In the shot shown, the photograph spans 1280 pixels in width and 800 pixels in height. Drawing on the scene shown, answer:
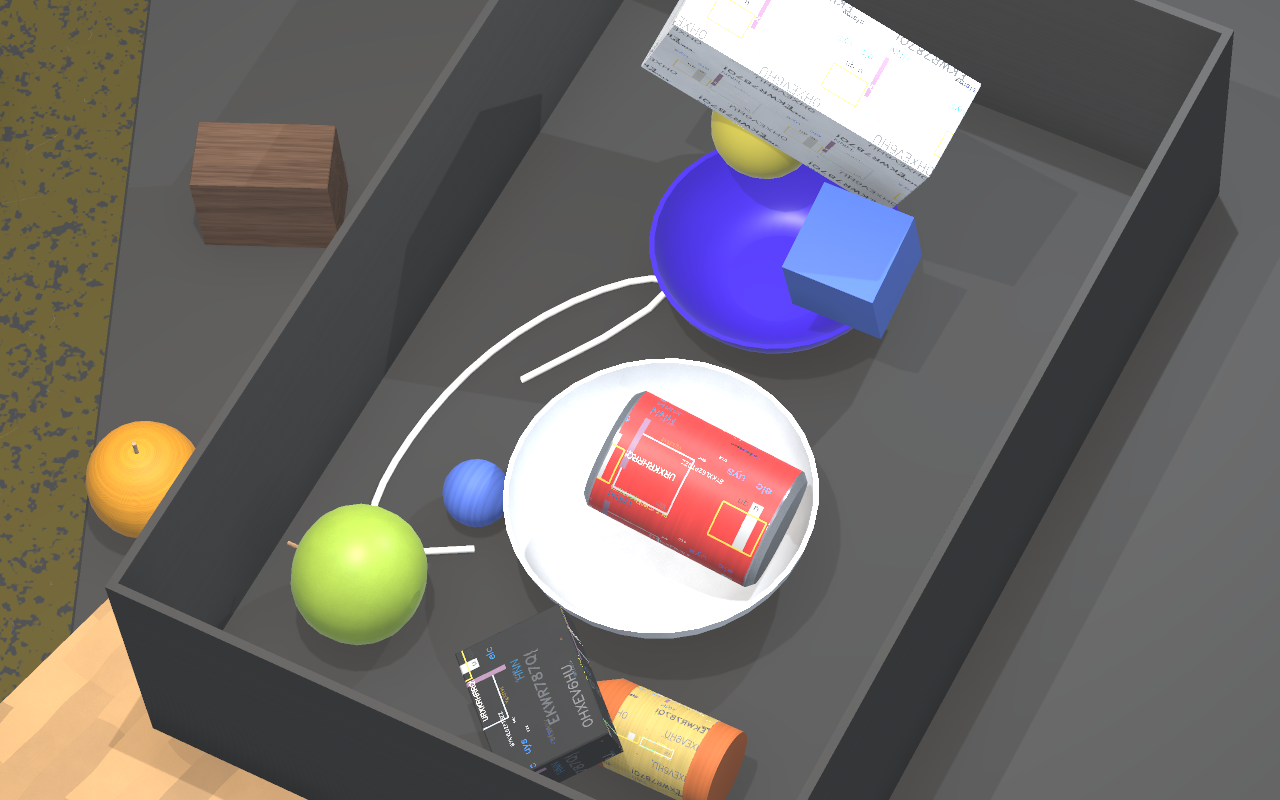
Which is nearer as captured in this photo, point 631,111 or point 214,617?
point 214,617

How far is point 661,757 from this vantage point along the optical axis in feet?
8.169

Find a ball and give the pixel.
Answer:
(475,493)

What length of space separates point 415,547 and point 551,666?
0.118m

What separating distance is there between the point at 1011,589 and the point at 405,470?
365 millimetres

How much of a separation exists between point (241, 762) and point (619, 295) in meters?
0.378

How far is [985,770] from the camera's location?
2.529 metres

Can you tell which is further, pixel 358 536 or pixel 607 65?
pixel 607 65

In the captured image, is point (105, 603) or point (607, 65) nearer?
point (105, 603)

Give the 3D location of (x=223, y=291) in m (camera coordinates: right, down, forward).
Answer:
(-0.254, -0.066, 2.726)

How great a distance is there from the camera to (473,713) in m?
2.561

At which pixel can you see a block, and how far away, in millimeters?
[268, 184], 2684 millimeters

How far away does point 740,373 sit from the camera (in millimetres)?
2668

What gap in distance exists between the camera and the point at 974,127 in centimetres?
274.9

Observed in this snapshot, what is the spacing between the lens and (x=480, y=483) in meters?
2.595

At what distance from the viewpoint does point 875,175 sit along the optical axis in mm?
2578

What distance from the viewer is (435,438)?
2.657 m

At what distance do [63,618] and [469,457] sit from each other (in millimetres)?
859

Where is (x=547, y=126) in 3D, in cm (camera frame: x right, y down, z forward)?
(-5.7, -16.9, 276.8)
